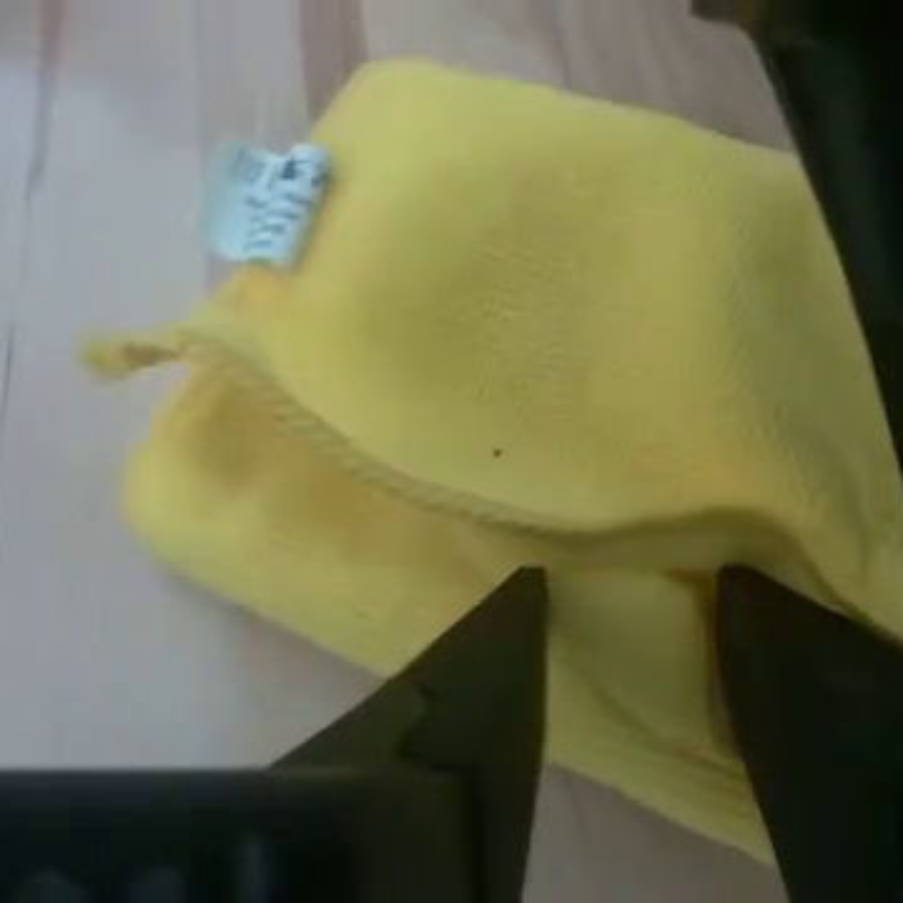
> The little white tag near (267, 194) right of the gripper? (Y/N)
N.
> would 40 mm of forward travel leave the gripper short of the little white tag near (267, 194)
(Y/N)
Y.
